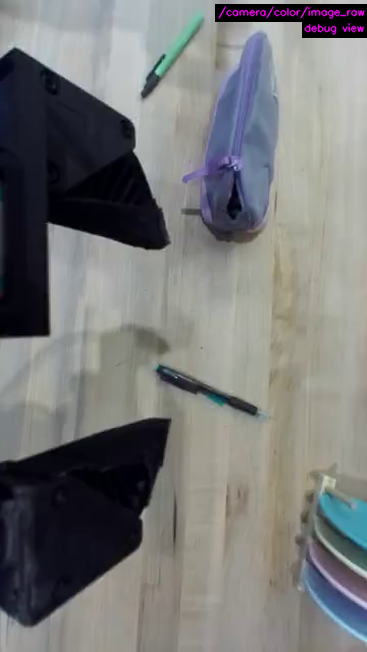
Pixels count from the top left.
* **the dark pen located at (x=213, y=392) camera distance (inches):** 17.3
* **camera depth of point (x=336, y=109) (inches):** 19.8
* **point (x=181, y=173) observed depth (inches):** 18.6
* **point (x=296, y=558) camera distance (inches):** 17.0
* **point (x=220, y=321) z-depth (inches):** 17.9
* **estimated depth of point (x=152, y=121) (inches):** 18.8
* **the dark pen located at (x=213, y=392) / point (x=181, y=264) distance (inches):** 6.3
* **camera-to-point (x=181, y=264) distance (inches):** 18.1
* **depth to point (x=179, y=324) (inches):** 17.7
